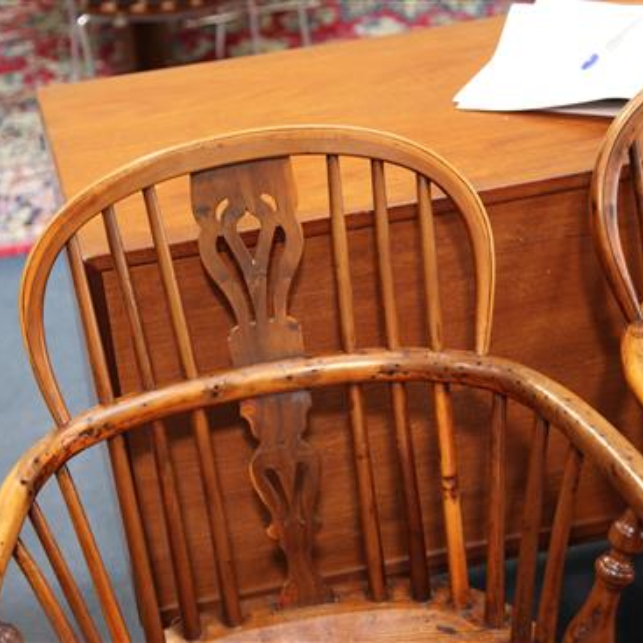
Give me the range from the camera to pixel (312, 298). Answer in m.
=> 2.146
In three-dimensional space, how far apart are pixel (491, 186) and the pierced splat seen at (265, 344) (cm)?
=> 33.6
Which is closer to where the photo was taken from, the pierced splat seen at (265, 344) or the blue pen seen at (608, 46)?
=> pierced splat
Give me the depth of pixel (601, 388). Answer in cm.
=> 229.0
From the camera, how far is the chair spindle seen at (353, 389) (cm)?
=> 197.4
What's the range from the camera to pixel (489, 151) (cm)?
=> 221.0
